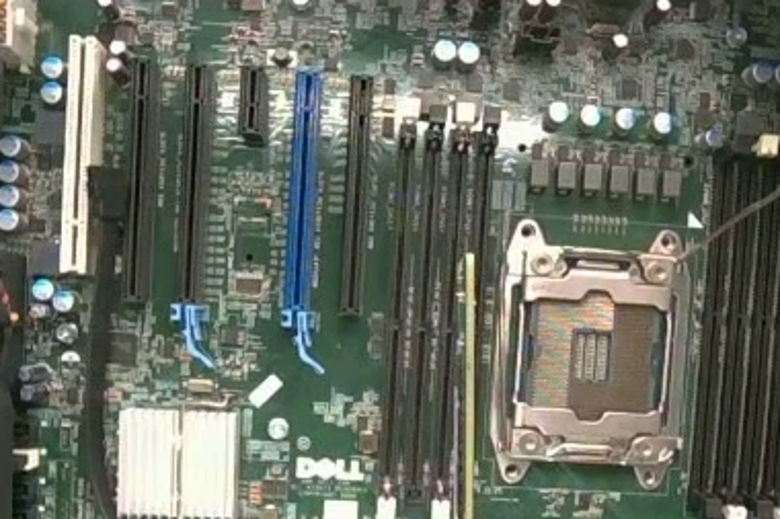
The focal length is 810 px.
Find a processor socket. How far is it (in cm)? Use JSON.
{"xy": [590, 318], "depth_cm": 31.9}
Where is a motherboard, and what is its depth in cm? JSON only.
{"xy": [438, 347], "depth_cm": 31.6}
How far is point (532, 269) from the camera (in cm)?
31.4
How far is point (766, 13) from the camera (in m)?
0.319
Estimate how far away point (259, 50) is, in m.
0.309
